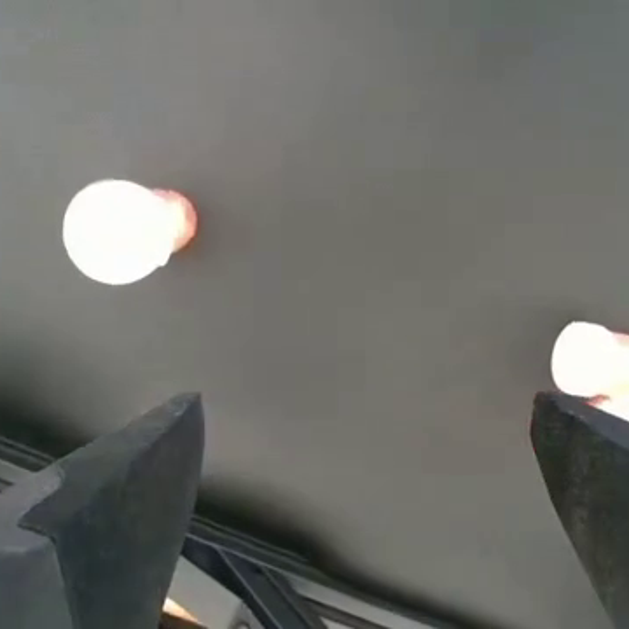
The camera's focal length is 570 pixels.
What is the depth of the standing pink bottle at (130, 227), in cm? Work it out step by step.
Physical size ≈ 2.6 cm
Opposite edges: (130, 182), (130, 282)
Apparent size = 282 - 182 = 100 px
Depth = focal length · physical size / apparent size = 570 · 2.6 / 100 = 14.8 cm
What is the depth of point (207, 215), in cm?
20.8
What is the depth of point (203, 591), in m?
0.206
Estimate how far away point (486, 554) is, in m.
0.246
